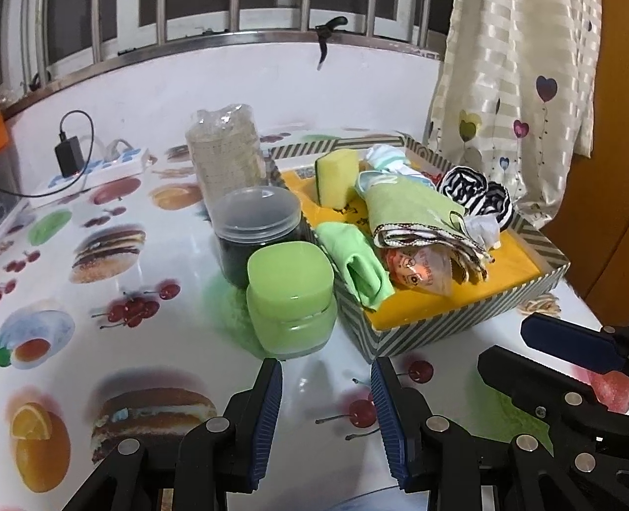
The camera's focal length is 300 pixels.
the table near x=79, y=347 distance from the green jar near x=291, y=293: 188 mm
spatial distance the surface at x=301, y=487 to the surface at x=375, y=121: 702 mm
the green jar near x=291, y=293 distance from viewpoint: 160 mm
the surface at x=219, y=43 depth (from camera): 463 mm
point-to-point distance the surface at x=90, y=172–the surface at x=314, y=157: 392 mm
the surface at x=78, y=356 ↔ the surface at x=237, y=373 distance: 138 mm
proximity winner the table near x=79, y=347 vs the surface at x=301, y=487: the surface at x=301, y=487
camera range to the surface at x=375, y=121: 656 mm
